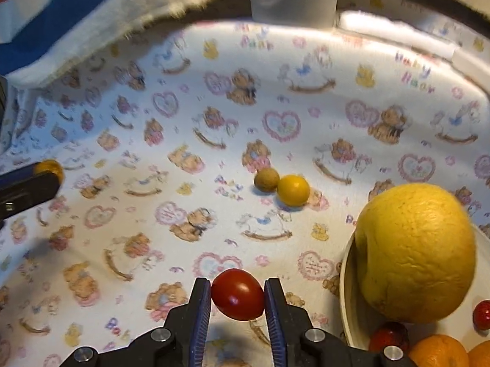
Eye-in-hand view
- Does a push to the left in the image carry the orange at [440, 356] toward or away from the dark red tomato at [238, 296]?
Options: toward | away from
- toward
- To push the cream plate at [363, 316] aside, should the gripper travel along the right or left part of the frame?
Options: right | left
- right
- If the image were rotated 180 degrees in its own plane, which side of the dark red tomato at [238, 296] would the orange at [440, 356] be on, left or right?
Options: left | right
- left
